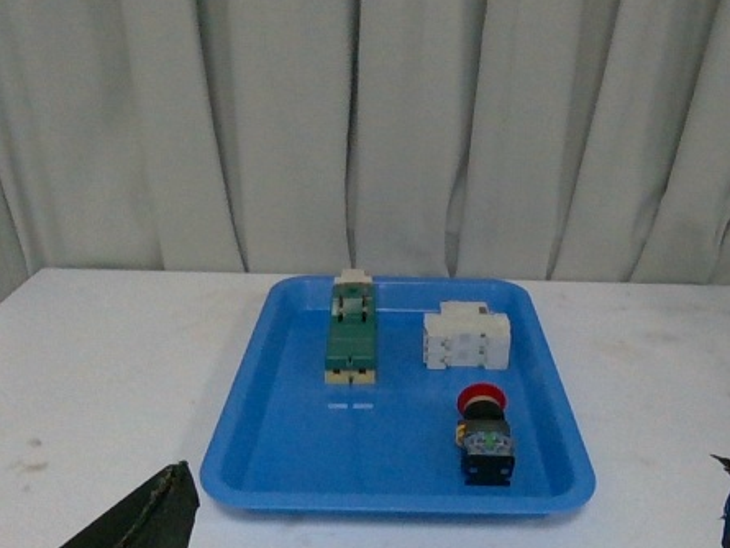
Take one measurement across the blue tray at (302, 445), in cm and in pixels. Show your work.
Real span ≈ 26.4 cm
Edges: (230, 393), (566, 399)
Apparent span = √((566 - 230)² + (399 - 393)²) = 336 px
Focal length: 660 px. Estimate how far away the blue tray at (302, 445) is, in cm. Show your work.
Depth = focal length × real span / apparent span = 660 × 26.4 / 336 = 51.9 cm
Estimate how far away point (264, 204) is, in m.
0.701
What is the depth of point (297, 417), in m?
0.535
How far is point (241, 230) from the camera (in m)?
0.728
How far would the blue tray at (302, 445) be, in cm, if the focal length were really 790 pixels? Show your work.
Depth = focal length × real span / apparent span = 790 × 26.4 / 336 = 62.1 cm
